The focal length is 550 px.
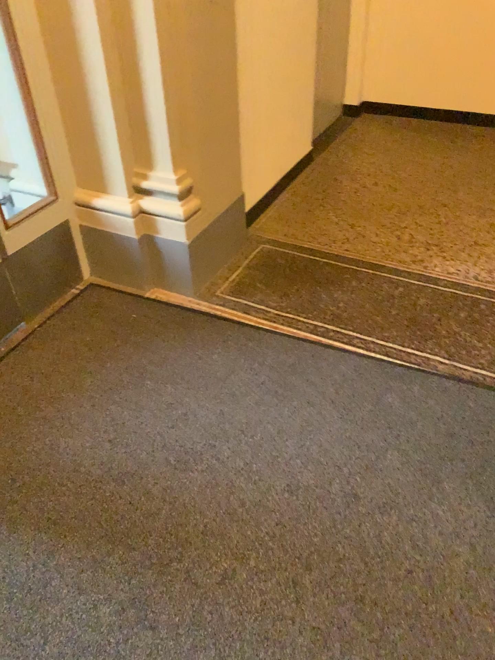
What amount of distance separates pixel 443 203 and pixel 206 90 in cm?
157

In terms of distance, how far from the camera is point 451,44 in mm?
3855

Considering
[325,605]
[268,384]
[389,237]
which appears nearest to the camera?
[325,605]

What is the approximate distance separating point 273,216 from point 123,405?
4.95 feet

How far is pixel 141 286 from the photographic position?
248 cm

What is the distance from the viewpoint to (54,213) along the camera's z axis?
2.35 meters

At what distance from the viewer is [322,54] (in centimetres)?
397

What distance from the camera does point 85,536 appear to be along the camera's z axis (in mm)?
1546

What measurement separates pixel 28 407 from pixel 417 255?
188cm

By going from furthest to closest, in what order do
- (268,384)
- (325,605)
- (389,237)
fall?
(389,237) → (268,384) → (325,605)

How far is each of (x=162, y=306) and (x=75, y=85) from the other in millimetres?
935

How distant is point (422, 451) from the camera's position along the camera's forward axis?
5.73 feet

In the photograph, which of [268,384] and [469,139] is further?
[469,139]

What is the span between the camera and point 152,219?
7.64 ft

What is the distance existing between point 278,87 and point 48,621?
2693mm

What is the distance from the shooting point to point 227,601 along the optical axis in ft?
4.58

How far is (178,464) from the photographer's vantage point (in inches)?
68.5

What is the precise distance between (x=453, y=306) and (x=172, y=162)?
133cm

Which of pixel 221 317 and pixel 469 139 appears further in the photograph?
pixel 469 139

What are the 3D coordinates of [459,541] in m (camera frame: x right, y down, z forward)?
(0.58, 0.60, 1.50)

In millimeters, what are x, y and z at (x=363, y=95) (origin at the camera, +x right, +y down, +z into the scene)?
(912, -1772, 4270)

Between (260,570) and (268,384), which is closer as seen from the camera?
(260,570)

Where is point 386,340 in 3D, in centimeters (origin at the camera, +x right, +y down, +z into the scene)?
(56, 7, 219)
